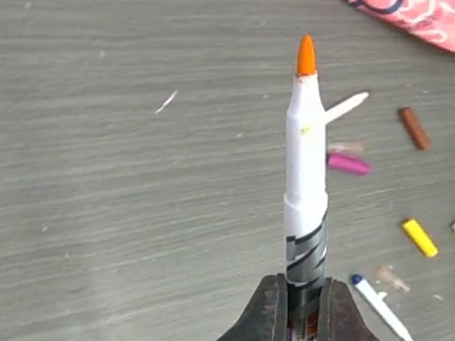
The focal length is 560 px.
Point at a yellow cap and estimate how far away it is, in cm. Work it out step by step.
Pixel: (412, 228)
Opposite edges: (407, 221), (435, 256)
Apparent size = sqrt((435 - 407)^2 + (256 - 221)^2) = 45 px
Real size ≈ 4.3 cm
Depth = focal length * real size / apparent size = 560 * 4.3 / 45 = 53.5 cm
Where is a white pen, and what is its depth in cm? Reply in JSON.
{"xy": [394, 318], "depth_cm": 49.0}
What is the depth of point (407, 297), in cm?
50.6
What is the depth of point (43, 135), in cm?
37.8
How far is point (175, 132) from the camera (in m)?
0.421
